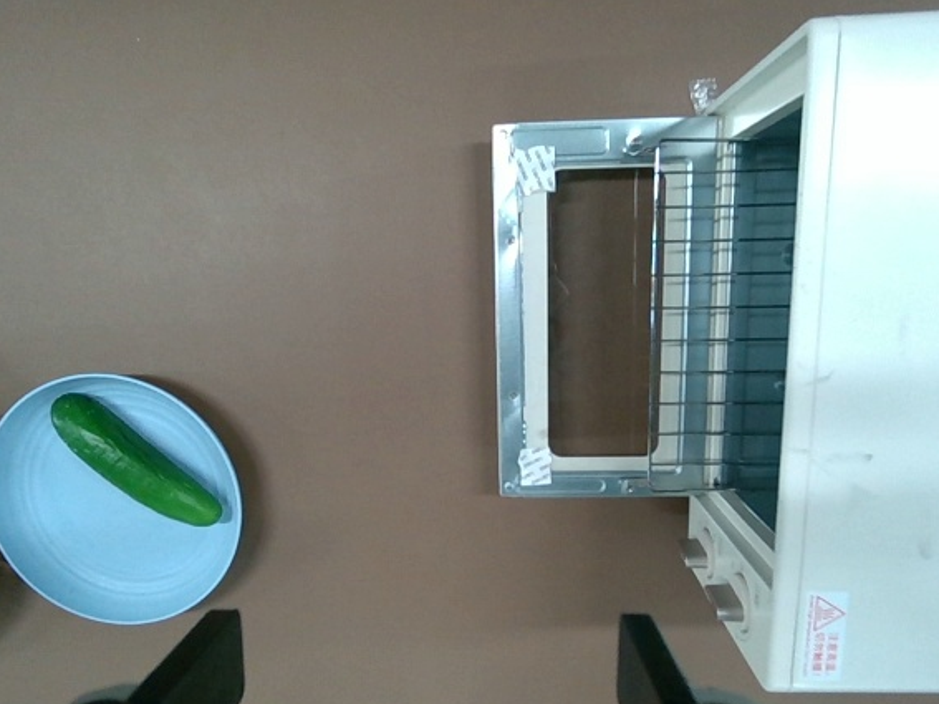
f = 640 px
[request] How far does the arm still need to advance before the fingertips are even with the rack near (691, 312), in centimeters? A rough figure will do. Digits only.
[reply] 33
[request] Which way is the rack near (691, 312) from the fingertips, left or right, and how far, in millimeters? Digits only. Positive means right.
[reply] 163
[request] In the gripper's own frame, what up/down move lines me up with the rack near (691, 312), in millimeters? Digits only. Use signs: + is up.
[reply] 73
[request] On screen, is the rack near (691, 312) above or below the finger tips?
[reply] above
